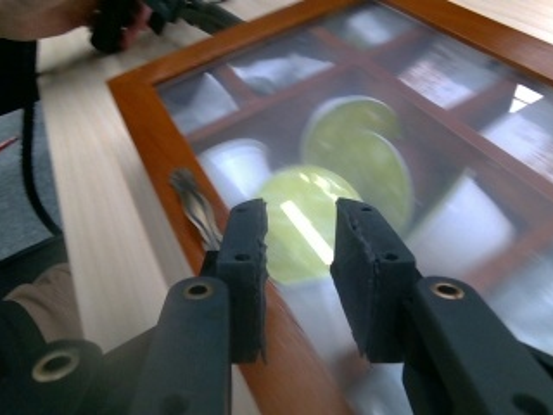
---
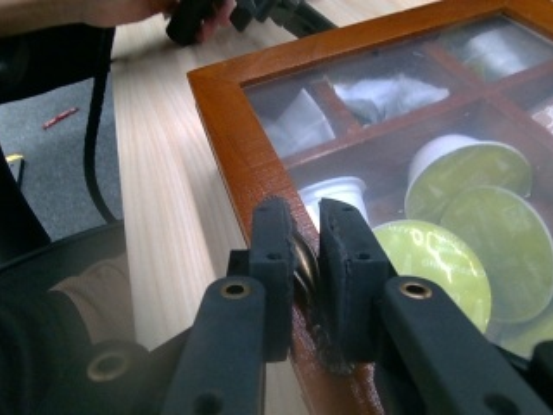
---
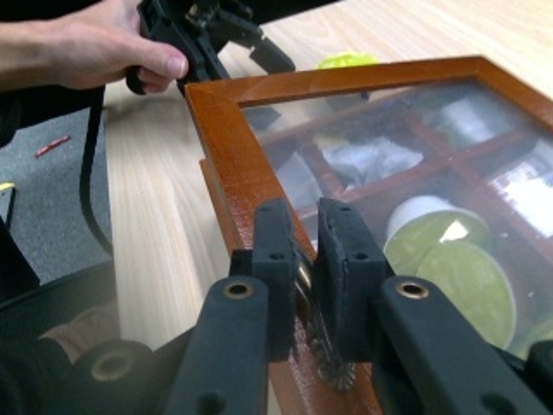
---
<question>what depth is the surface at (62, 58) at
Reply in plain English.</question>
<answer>I'd say 0.28 meters.</answer>
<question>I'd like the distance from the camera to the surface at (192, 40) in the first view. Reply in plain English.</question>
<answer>Close to 0.36 meters.</answer>
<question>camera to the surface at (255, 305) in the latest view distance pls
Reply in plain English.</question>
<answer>Somewhere near 0.07 meters.</answer>
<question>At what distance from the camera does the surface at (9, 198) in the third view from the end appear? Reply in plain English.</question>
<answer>The surface at (9, 198) in the third view from the end sits about 1.24 meters away.</answer>
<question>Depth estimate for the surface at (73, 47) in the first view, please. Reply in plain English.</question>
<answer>Maybe 0.39 meters.</answer>
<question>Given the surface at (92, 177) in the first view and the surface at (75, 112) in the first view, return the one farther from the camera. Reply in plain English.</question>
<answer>The farther one is the surface at (75, 112) in the first view.</answer>
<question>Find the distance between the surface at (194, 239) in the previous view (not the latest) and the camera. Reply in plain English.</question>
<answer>I'd say 0.22 meters.</answer>
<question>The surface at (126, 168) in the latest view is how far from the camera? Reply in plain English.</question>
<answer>The camera is 0.31 meters from the surface at (126, 168) in the latest view.</answer>
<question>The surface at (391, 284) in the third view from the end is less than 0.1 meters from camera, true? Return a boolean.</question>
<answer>true</answer>
